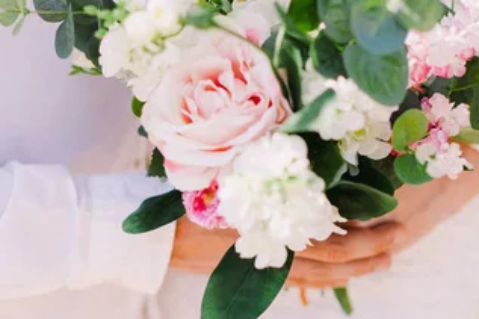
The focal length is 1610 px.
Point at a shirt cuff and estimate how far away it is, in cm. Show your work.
Pixel: (114, 241)
Endpoints: (109, 174), (130, 289)
Span in the image = sqrt((130 - 109)**2 + (289 - 174)**2) = 117 px
Physical span ~ 9.7 cm
Depth = focal length * physical span / span in the image = 1610 * 9.7 / 117 = 133.5 cm
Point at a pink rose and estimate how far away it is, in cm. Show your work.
Pixel: (212, 109)
Endpoints: (166, 173), (256, 49)
Span in the image = sqrt((256 - 166)**2 + (173 - 49)**2) = 153 px
Physical span ~ 10.3 cm
Depth = focal length * physical span / span in the image = 1610 * 10.3 / 153 = 108.4 cm
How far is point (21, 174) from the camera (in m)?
1.312
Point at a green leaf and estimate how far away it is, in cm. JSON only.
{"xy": [239, 295], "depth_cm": 115.7}
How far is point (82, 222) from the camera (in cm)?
131.6
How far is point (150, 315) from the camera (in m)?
1.563
